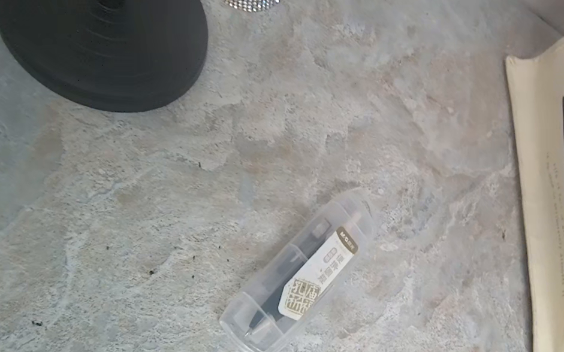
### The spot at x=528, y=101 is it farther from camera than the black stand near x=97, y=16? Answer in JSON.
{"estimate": true}

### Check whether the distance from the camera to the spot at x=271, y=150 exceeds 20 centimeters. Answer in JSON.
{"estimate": true}

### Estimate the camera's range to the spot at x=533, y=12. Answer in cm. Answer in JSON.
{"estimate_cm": 46.2}

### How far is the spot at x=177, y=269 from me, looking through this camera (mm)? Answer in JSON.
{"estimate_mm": 260}

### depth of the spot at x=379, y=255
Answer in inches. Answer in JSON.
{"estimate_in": 12.0}

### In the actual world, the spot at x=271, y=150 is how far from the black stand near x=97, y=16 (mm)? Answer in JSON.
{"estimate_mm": 122}

